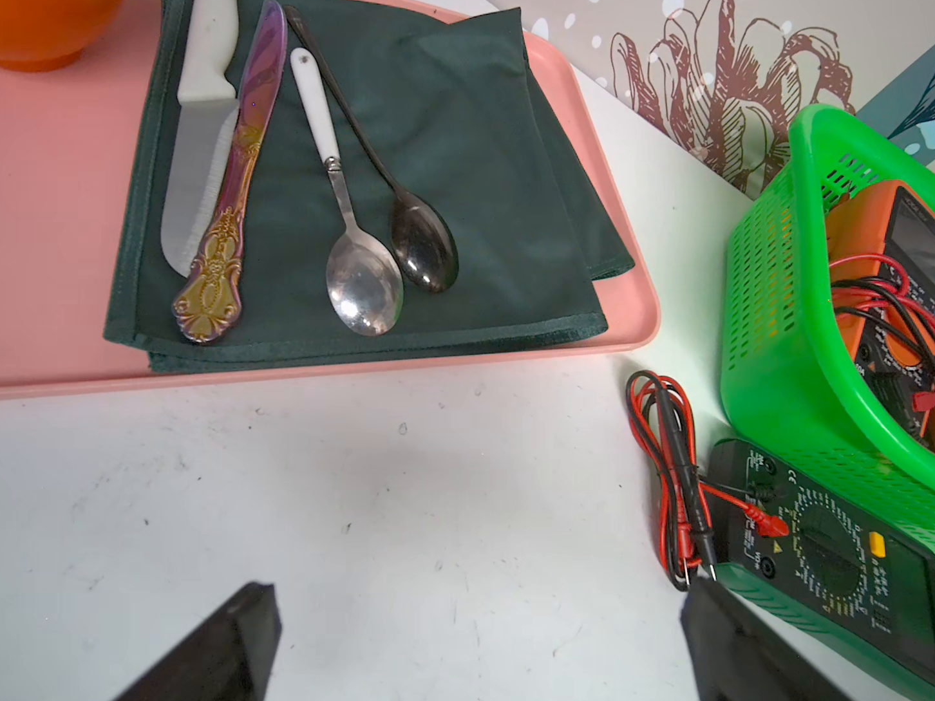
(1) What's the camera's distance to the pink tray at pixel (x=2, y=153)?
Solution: 19.0 centimeters
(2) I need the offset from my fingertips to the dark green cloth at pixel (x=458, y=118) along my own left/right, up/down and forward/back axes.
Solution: Left 1.6 centimeters / up 8.8 centimeters / forward 26.4 centimeters
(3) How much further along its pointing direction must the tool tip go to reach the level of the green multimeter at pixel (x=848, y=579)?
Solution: 10.0 centimeters
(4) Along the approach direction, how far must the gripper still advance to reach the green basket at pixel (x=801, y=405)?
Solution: 13.5 centimeters
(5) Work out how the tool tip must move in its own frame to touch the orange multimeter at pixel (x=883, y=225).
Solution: Right 24.9 centimeters / up 3.2 centimeters / forward 21.1 centimeters
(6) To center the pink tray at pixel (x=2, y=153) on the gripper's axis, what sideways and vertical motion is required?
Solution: Left 21.1 centimeters / up 7.5 centimeters
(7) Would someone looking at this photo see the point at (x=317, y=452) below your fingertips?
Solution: No
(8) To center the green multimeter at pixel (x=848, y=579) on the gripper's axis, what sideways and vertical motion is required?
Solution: Right 20.5 centimeters / down 12.8 centimeters
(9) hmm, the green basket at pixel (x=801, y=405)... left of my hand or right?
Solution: Right
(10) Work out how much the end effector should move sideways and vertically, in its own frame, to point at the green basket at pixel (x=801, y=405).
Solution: Right 17.3 centimeters / down 4.2 centimeters
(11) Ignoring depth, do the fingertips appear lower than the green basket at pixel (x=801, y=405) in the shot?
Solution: Yes
